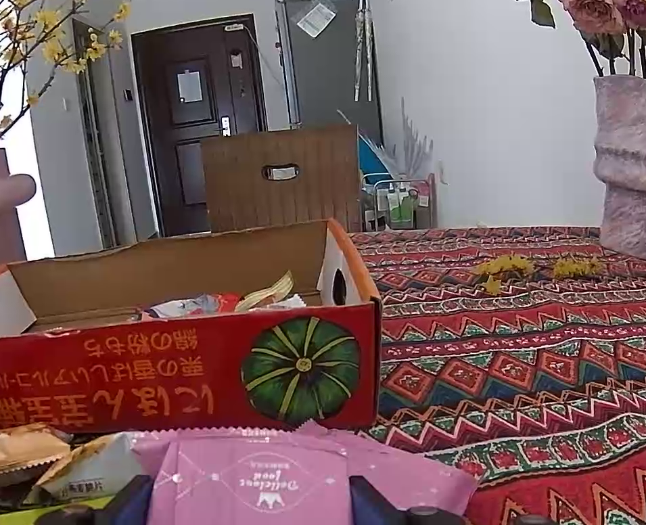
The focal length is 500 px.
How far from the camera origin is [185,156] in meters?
4.737

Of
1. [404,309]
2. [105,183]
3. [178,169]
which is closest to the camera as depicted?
[404,309]

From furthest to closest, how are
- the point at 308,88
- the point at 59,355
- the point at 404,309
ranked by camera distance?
the point at 308,88 > the point at 404,309 > the point at 59,355

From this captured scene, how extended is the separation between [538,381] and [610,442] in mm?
72

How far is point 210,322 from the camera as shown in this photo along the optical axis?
0.228m

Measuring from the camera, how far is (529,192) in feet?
4.043

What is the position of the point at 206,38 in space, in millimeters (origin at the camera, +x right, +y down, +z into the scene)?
(-1020, -2211, 4439)

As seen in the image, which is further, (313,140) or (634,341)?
(313,140)

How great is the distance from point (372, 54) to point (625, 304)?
2.863 metres

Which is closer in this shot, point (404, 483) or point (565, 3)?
point (404, 483)

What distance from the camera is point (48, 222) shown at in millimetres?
2626

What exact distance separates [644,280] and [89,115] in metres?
3.741

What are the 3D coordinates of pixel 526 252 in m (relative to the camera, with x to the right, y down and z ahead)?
(0.257, -0.022, 0.602)

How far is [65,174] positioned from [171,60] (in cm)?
208.7

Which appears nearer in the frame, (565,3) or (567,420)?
(567,420)

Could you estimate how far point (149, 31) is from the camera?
421.4 centimetres

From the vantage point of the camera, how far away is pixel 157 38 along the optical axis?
4340mm

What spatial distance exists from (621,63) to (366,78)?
2.590 metres

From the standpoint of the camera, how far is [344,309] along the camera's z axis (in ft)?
0.764

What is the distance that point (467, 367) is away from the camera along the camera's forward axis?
0.313 m

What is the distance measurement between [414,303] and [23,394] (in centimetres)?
31.7

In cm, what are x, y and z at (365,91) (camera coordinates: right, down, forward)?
(28.6, -107.5, 302.5)

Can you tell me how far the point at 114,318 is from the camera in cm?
44.2
